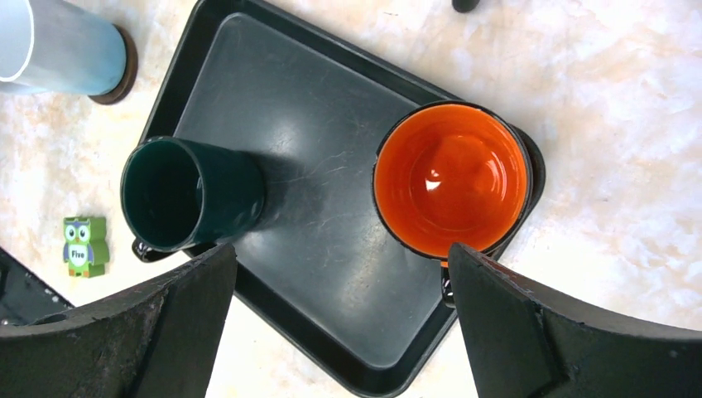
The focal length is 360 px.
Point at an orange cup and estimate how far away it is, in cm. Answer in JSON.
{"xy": [452, 173], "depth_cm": 27.4}
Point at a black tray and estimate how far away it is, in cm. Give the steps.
Pixel: (276, 93)
Opposite edges: (252, 308), (376, 58)
Apparent span = sqrt((376 - 252)**2 + (308 - 58)**2) = 279 px
Physical span ~ 23.9 cm
Depth = focal length * physical span / apparent span = 360 * 23.9 / 279 = 30.8 cm
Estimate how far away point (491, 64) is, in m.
0.269
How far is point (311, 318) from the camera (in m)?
0.327
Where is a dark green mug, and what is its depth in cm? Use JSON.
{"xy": [191, 192], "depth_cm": 34.8}
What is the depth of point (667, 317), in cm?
23.6
